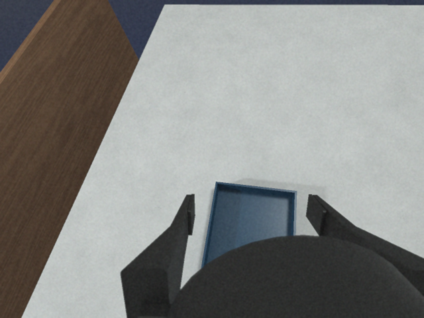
Q: How far is pixel (222, 171) from where the picture was taken?
A: Roughly 430 mm.
Q: For this image, determine the depth of the tray at (248, 217).
A: Roughly 387 mm.
Q: Looking at this photo, is pixel (212, 191) or pixel (187, 88) farther from where the picture was taken?
A: Pixel (187, 88).
Q: depth of pixel (376, 180)
A: Roughly 386 mm.
